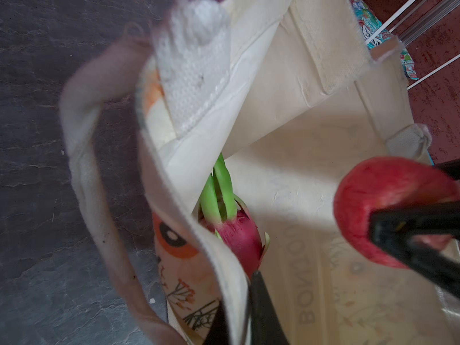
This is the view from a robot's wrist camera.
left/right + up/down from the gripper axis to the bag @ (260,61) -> Right by 0.9 cm, up by 9.0 cm.
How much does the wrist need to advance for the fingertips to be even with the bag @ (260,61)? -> About 5.6 cm.
